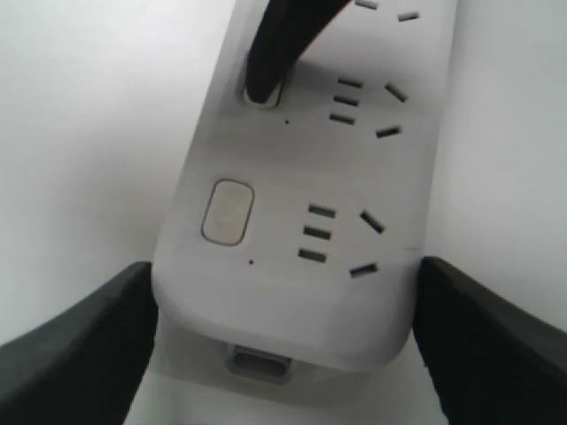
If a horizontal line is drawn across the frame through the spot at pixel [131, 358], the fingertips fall above it.
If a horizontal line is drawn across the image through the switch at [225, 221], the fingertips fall below it.
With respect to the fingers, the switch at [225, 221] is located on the left.
